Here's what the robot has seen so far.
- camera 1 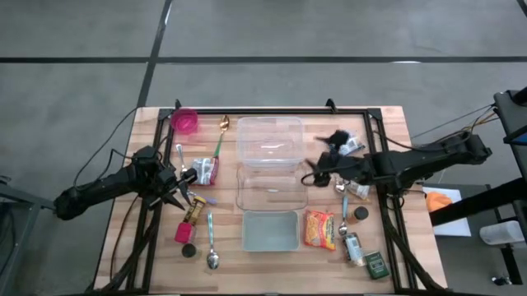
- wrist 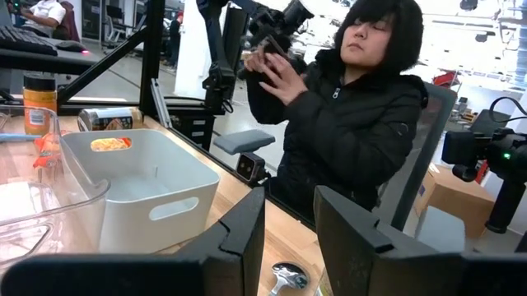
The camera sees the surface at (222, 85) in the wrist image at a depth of 0.867 m.
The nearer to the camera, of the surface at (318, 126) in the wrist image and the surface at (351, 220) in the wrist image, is the surface at (351, 220) in the wrist image.
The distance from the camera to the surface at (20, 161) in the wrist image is 0.404 m.
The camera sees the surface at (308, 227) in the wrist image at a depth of 0.435 m.
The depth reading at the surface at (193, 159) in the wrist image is 0.384 m.
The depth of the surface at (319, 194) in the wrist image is 0.097 m.
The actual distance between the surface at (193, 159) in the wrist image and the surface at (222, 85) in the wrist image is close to 0.534 m.
